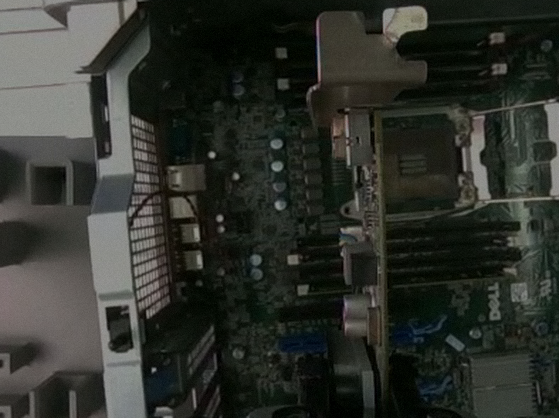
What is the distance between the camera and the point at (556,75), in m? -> 0.367 m
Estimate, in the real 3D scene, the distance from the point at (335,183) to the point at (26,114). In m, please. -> 0.228 m
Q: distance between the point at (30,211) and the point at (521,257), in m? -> 0.344 m
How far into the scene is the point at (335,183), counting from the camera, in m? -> 0.380 m
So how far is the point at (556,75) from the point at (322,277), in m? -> 0.211 m
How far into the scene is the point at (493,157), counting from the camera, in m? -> 0.372 m
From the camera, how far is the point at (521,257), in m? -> 0.364 m
